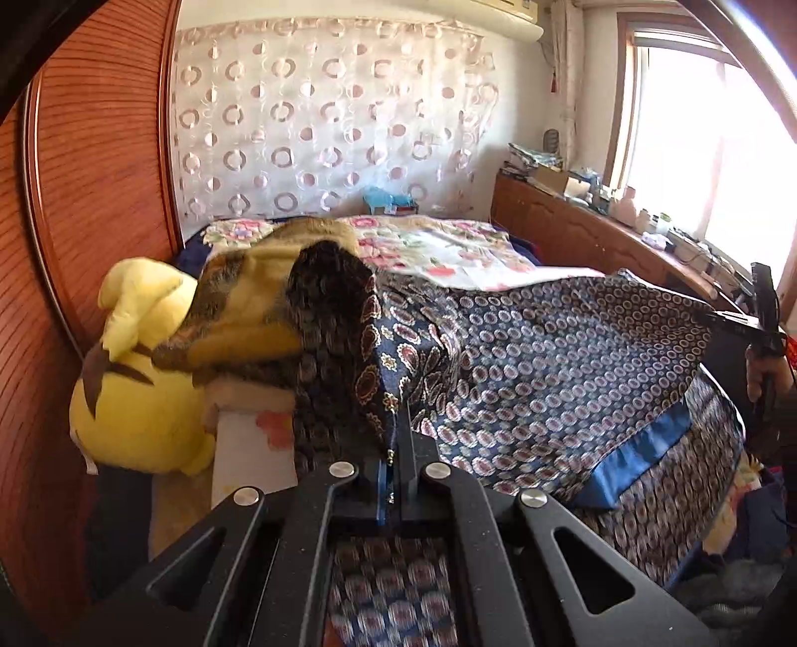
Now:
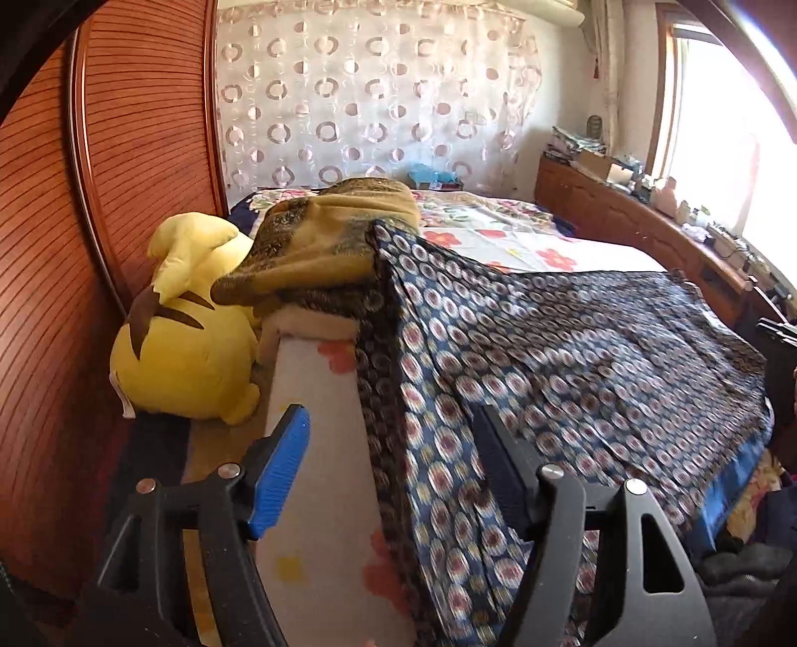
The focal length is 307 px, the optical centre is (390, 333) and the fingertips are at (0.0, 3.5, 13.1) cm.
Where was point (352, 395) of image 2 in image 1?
[290, 474]
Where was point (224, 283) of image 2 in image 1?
[162, 354]
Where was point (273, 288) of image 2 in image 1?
[207, 361]
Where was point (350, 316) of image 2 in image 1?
[285, 387]
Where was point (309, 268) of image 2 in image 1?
[240, 340]
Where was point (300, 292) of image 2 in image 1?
[233, 364]
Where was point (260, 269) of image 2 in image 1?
[196, 337]
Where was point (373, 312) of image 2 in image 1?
[306, 383]
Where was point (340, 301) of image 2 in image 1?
[274, 371]
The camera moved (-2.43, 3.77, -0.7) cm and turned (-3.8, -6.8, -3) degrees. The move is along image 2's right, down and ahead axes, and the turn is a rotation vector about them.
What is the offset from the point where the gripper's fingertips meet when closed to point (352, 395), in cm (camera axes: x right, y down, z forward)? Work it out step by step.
In image 1: (290, 474)
Lens distortion: too large to triangulate
Depth ≈ 20.6 cm
Right of the camera = (x - centre x) * depth / focal length = (352 - 390) * 20.6 / 307 = -2.5 cm
Down from the camera = (y - centre y) * depth / focal length = (395 - 333) * 20.6 / 307 = 4.2 cm
From the fingertips = (right, down, depth) - fingertips = (-2.5, 4.2, 20.6) - (0.0, 3.5, 13.1) = (-2.5, 0.7, 7.5) cm
Between the fingers? no
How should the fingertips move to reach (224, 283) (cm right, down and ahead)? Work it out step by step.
In image 1: (162, 354)
Lens distortion: too large to triangulate
Depth ≈ 25.2 cm
Right of the camera ≈ -15.4 cm
Down from the camera ≈ -4.6 cm
From the fingertips = (right, down, depth) - fingertips = (-15.4, -4.6, 25.2) - (0.0, 3.5, 13.1) = (-15.4, -8.1, 12.1) cm
Between the fingers? no
